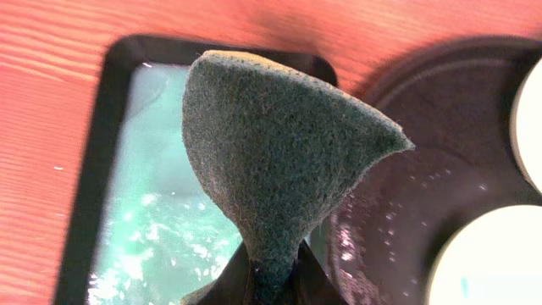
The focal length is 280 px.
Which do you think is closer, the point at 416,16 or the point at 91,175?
the point at 91,175

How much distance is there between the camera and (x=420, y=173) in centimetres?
25.3

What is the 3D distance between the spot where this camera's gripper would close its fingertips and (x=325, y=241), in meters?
0.154

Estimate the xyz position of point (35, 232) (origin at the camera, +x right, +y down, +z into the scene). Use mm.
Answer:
(-196, 66, 225)

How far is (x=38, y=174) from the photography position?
0.761ft

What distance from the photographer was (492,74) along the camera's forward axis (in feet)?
0.880

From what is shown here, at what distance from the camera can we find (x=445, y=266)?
23.7 cm

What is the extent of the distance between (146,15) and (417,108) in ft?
0.893

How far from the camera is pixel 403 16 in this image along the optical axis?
0.279 m

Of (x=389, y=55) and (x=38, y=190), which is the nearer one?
(x=38, y=190)

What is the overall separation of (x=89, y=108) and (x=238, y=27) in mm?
155

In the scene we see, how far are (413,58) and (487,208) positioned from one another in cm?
15.5

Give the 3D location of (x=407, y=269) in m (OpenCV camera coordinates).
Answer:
(0.119, 0.102, 0.239)

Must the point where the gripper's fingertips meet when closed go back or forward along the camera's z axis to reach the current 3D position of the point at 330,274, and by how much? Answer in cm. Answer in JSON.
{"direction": "forward", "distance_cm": 13.7}

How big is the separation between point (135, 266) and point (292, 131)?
21.7 centimetres

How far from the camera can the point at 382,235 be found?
0.242 metres

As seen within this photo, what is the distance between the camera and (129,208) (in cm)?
23.1

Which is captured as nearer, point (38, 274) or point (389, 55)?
point (38, 274)

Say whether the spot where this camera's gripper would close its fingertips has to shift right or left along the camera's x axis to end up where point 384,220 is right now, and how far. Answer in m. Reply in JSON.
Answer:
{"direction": "right", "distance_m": 0.101}

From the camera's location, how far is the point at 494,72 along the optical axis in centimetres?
26.8

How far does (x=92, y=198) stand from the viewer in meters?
0.226

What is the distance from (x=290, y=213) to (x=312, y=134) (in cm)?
2.2

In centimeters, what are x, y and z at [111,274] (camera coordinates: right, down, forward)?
(-13.2, 9.9, 22.2)

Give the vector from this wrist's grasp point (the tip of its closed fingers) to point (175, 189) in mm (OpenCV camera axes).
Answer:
(-82, -2, 141)

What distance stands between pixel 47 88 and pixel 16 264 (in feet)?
0.492
